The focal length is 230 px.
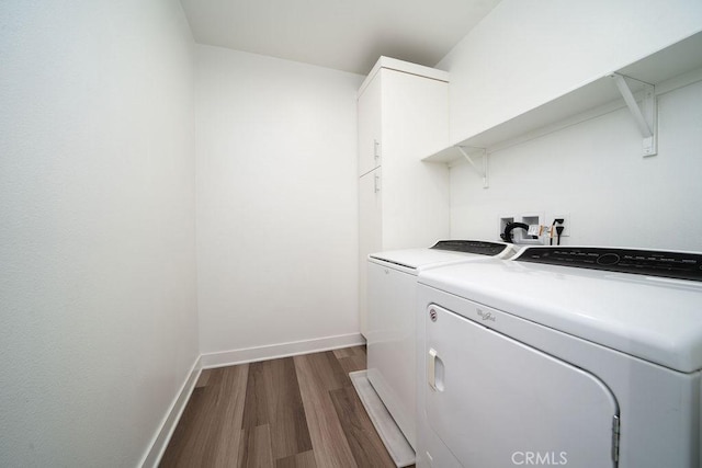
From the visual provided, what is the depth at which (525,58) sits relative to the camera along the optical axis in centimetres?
136

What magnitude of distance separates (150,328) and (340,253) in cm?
139

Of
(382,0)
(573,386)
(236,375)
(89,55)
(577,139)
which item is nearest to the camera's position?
(573,386)

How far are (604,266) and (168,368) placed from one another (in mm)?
2021

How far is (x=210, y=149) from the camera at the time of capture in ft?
6.01

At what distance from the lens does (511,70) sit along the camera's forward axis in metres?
1.44

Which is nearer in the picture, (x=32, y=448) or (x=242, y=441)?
(x=32, y=448)

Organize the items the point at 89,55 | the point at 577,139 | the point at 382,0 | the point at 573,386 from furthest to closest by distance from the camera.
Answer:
the point at 382,0 → the point at 577,139 → the point at 89,55 → the point at 573,386

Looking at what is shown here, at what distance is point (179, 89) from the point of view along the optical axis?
150cm

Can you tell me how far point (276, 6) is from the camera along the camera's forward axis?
1499 millimetres

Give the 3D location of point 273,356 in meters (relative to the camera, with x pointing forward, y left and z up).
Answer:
(1.97, 0.66, -1.05)

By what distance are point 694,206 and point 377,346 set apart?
4.80ft

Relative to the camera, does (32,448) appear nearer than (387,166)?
Yes

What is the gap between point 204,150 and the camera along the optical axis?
182 cm

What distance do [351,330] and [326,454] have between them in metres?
1.08

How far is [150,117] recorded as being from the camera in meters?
1.14

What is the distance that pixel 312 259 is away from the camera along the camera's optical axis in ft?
6.84

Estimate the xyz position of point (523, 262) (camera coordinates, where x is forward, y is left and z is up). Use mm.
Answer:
(1026, -767, -127)

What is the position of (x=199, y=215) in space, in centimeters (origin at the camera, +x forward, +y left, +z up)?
(182, 120, 15)

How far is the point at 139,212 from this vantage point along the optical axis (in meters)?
1.02

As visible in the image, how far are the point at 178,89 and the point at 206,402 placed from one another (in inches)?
79.0

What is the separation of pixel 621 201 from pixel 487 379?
3.43ft

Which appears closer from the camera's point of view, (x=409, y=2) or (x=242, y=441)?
(x=242, y=441)
